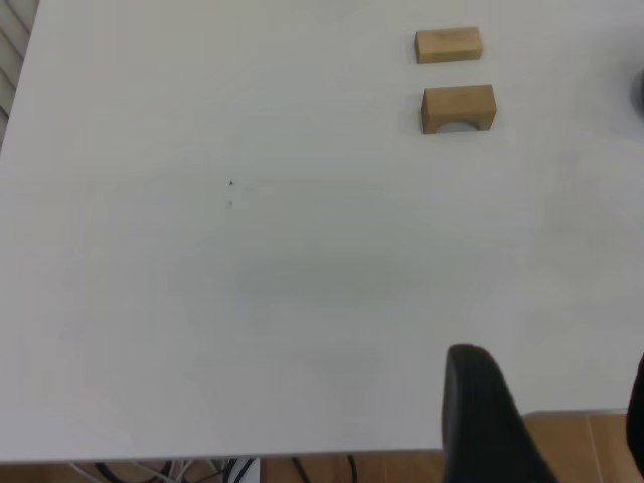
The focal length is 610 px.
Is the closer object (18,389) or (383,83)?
(18,389)

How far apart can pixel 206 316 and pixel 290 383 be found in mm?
86

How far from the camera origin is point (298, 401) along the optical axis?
17.76 inches

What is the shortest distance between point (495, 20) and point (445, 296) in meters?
0.295

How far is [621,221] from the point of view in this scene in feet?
1.653

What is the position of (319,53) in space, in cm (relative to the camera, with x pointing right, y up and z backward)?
(-0.9, 18.7, -59.4)

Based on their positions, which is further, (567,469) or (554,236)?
(567,469)

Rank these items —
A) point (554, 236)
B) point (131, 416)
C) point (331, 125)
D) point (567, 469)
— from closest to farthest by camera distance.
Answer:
1. point (131, 416)
2. point (554, 236)
3. point (331, 125)
4. point (567, 469)

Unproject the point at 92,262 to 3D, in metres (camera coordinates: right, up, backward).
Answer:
(-0.193, -0.011, -0.506)

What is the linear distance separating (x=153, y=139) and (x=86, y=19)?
0.170 metres

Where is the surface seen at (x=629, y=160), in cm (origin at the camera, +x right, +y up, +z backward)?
(25.5, 7.5, -52.9)

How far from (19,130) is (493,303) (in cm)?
44.5

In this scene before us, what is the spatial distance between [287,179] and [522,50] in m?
0.258

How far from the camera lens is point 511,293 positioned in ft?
1.577

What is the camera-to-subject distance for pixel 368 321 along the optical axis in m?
0.475

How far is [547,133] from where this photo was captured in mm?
544

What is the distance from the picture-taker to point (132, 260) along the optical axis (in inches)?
19.92

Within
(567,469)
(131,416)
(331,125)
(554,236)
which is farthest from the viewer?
(567,469)

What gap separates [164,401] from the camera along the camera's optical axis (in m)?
0.455

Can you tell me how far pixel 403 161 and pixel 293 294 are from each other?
0.506 feet

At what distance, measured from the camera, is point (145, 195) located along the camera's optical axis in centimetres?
53.2

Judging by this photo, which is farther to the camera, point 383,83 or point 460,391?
point 383,83

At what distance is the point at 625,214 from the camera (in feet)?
1.661
